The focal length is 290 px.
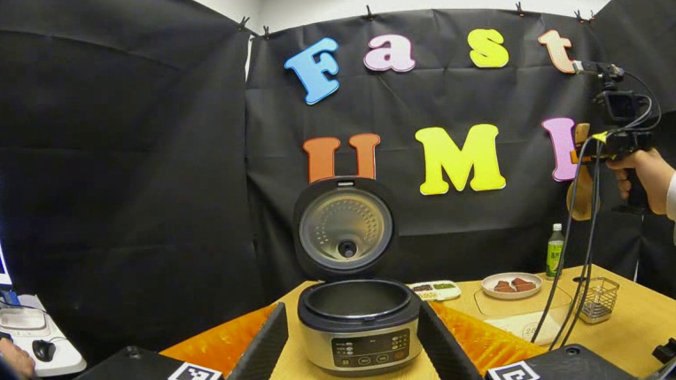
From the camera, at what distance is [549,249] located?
711 millimetres

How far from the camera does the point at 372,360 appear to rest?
0.376 metres

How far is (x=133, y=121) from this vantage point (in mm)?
740

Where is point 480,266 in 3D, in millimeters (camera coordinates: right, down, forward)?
(556, 347, 969)

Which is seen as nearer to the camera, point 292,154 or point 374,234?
point 374,234

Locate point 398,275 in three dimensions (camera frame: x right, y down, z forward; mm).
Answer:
(233, 385, 1050)

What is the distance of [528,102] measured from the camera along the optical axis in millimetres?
933

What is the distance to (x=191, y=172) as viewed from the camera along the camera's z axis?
3.137ft

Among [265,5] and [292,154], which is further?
[265,5]

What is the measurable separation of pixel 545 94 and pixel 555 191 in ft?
1.584

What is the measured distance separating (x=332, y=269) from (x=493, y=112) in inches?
37.97

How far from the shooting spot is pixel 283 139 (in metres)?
1.196

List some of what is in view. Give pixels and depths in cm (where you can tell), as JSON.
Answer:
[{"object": "two-part tray", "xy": [435, 290], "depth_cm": 79.6}, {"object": "clear wire-mesh chopstick holder", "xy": [599, 299]}]

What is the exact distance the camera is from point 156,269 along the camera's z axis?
0.788 meters

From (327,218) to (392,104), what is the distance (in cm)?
76.6

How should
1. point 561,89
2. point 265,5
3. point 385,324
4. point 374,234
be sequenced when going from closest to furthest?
point 385,324
point 374,234
point 561,89
point 265,5

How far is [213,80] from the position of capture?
1040mm

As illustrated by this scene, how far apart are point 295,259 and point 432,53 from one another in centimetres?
118.7
